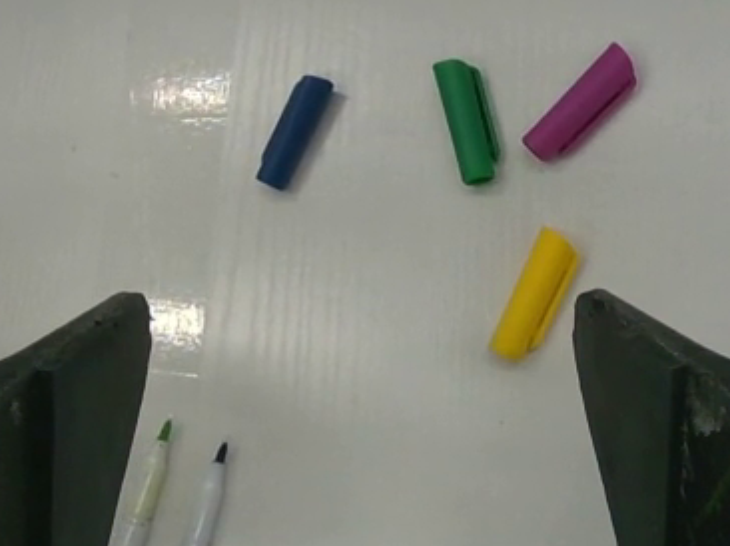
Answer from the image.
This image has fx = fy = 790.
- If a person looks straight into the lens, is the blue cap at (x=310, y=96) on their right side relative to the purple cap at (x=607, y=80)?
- Yes
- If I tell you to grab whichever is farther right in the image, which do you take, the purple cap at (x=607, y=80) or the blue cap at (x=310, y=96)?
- The purple cap
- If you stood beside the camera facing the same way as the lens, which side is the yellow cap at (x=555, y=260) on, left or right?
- Right
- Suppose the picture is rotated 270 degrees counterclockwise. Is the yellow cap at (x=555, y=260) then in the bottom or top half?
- Bottom
